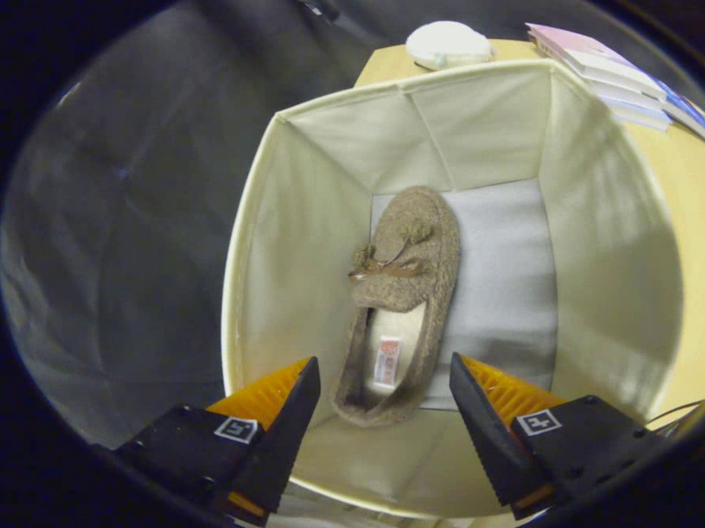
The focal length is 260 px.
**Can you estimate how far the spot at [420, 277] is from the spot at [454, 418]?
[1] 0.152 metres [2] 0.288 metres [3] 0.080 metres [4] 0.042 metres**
1

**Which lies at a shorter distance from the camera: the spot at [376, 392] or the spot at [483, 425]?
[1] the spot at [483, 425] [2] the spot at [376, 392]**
1

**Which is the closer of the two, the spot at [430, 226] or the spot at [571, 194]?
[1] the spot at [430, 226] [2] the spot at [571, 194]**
2

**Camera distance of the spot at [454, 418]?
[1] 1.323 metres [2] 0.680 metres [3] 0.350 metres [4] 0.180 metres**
4

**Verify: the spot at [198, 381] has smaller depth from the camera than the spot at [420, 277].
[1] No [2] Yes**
1

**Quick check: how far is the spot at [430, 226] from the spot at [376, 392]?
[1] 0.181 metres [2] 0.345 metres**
1

